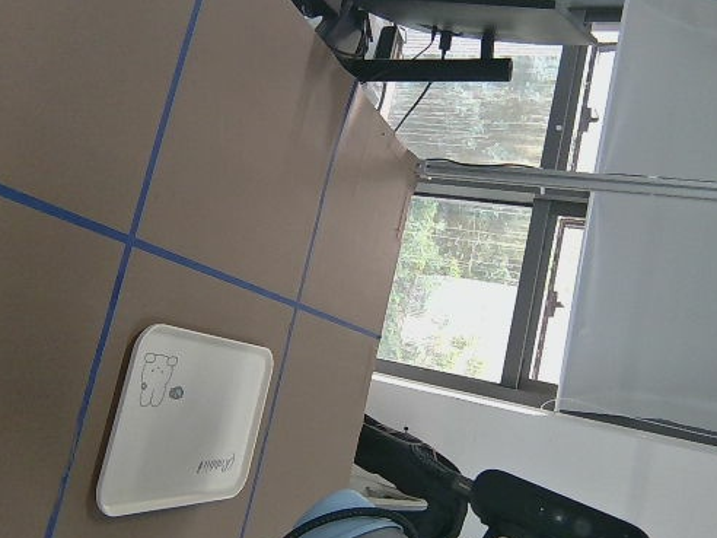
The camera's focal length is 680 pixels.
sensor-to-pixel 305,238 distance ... 108.8 centimetres.
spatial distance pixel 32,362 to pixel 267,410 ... 46.7 centimetres.
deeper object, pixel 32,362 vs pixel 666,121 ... Pixel 666,121.
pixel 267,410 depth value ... 105.7 centimetres.
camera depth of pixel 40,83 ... 60.7 centimetres.
